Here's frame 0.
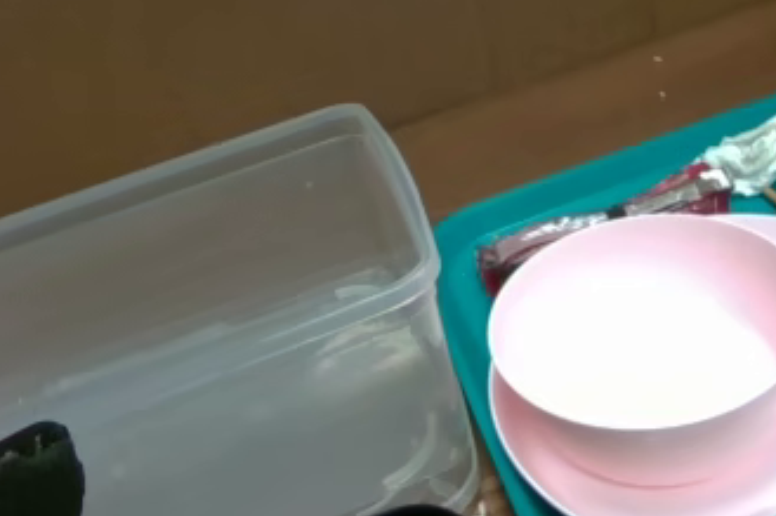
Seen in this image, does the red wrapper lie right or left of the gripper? right
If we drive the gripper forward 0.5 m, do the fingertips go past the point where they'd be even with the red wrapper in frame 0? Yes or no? yes
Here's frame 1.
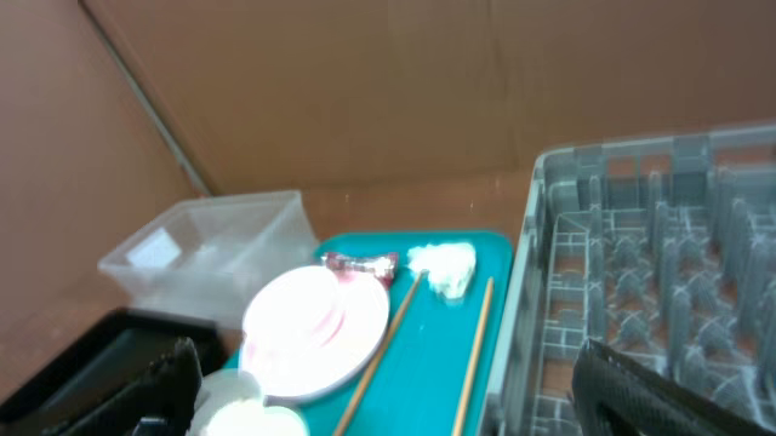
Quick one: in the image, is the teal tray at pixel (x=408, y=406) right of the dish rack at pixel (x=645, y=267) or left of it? left
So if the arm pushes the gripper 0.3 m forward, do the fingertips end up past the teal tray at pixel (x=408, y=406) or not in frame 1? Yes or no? yes
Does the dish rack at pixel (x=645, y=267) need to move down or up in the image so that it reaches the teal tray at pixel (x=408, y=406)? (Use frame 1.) down
